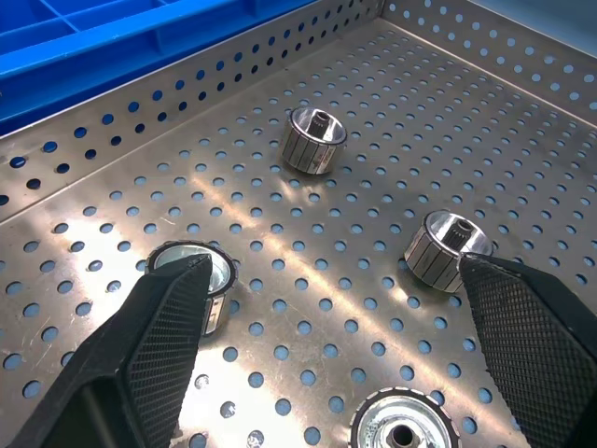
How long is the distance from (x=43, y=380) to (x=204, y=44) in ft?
0.696

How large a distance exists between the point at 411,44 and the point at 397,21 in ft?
0.115

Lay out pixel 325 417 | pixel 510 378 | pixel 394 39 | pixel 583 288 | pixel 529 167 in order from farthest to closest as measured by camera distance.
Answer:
pixel 394 39, pixel 529 167, pixel 583 288, pixel 325 417, pixel 510 378

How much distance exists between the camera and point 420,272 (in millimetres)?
197

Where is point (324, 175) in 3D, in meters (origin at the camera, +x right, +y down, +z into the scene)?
(0.020, -0.032, 0.244)

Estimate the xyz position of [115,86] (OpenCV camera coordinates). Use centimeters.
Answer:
(-10.4, -8.0, 21.3)

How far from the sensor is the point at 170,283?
0.251ft

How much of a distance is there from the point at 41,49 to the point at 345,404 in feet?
0.731

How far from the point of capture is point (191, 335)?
85 mm

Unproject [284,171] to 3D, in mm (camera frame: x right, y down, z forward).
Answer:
(-6, -34, 241)

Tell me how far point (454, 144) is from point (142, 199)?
22.9 cm

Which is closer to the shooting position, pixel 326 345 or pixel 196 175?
pixel 326 345

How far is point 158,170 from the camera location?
22.6 centimetres

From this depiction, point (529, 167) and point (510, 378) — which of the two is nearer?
point (510, 378)

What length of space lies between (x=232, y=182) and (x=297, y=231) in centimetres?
5.2

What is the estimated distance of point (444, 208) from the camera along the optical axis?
0.795ft

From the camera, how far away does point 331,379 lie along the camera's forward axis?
16.7 cm

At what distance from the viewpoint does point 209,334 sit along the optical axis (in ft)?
0.559

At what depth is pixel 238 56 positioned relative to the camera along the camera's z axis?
0.843 feet

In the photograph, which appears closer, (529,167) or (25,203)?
(25,203)

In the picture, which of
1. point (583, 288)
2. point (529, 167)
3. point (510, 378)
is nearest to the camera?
point (510, 378)

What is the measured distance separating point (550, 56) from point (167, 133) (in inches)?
13.18

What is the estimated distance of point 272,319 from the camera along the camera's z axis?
180 millimetres
